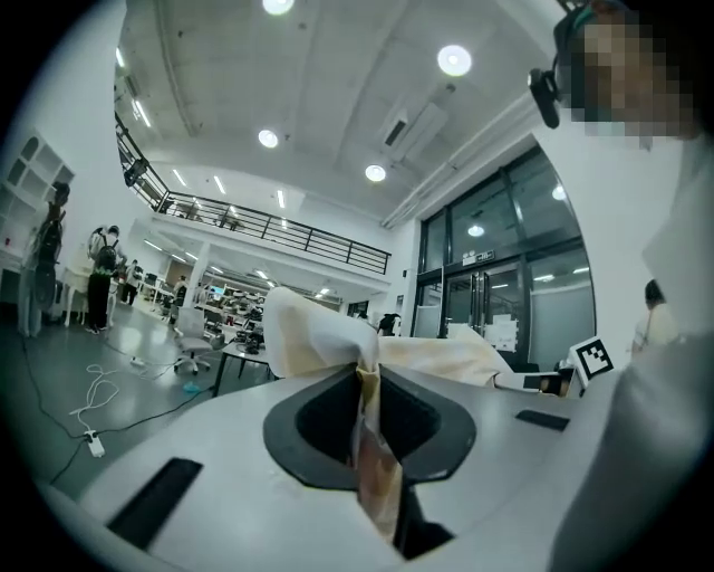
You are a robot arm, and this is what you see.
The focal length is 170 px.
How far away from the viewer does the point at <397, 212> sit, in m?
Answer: 4.74
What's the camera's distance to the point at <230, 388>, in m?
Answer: 1.65
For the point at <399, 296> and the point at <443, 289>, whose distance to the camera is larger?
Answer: point at <399, 296>
